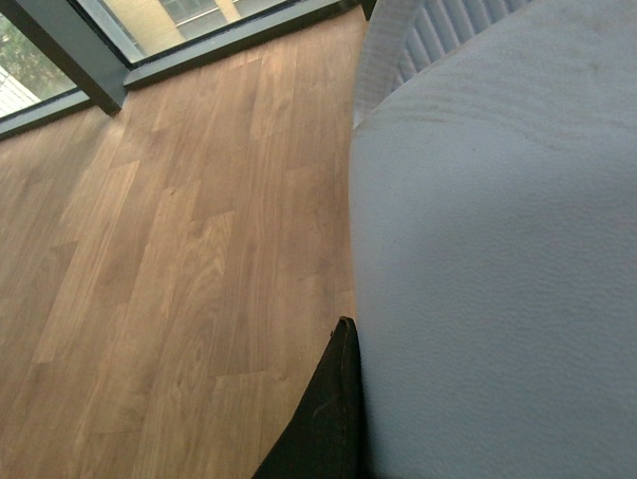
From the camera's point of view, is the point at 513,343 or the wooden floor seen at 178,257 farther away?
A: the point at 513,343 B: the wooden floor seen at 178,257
B
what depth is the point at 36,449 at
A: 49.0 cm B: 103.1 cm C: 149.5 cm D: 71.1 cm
D
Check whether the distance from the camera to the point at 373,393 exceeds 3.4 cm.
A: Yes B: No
A
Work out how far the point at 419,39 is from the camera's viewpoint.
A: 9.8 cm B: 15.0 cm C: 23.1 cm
A
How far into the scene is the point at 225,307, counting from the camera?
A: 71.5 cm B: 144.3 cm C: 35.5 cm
A
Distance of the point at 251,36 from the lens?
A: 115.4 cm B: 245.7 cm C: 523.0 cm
A
